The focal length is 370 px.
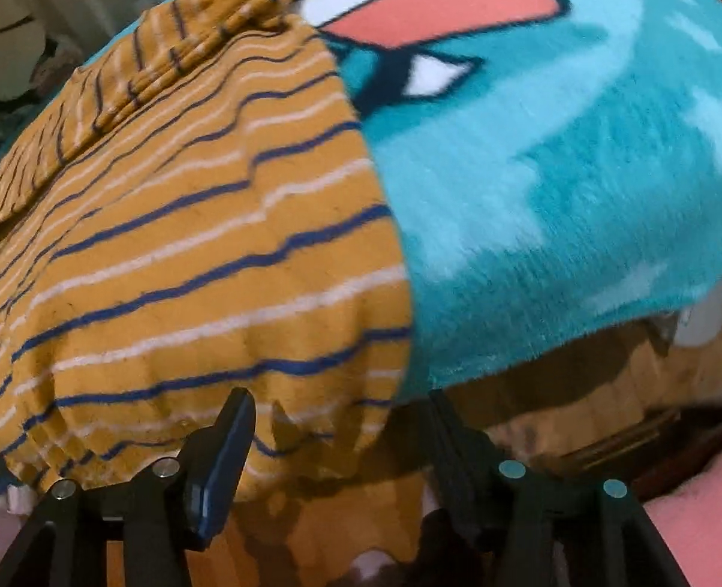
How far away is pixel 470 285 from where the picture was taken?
12.8 cm

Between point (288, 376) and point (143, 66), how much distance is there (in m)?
0.27

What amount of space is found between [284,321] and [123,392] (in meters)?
0.09

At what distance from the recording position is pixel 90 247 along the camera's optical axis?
0.15 m

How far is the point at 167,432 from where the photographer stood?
14.8 cm

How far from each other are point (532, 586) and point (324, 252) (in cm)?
11.7

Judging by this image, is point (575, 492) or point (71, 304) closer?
point (575, 492)

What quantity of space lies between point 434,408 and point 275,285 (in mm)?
70

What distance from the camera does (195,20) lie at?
0.678ft

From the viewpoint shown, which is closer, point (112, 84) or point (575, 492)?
point (575, 492)

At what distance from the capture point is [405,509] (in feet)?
2.49

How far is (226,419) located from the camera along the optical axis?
0.09m

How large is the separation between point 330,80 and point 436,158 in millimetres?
67

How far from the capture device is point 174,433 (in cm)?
14.9

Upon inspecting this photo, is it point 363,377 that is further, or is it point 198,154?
point 198,154

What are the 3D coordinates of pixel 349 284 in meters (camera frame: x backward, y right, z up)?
(-0.127, -0.004, 0.003)

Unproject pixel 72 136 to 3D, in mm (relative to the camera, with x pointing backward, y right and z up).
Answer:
(-211, -232, 130)

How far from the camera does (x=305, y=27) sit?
0.589 ft

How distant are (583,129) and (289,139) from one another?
0.423ft

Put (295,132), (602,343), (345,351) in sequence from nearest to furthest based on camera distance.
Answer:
1. (345,351)
2. (295,132)
3. (602,343)

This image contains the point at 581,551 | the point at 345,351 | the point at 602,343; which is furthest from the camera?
the point at 602,343

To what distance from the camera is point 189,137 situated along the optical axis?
0.575 feet

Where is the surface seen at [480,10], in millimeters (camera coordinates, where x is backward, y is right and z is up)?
(-166, 76, 171)
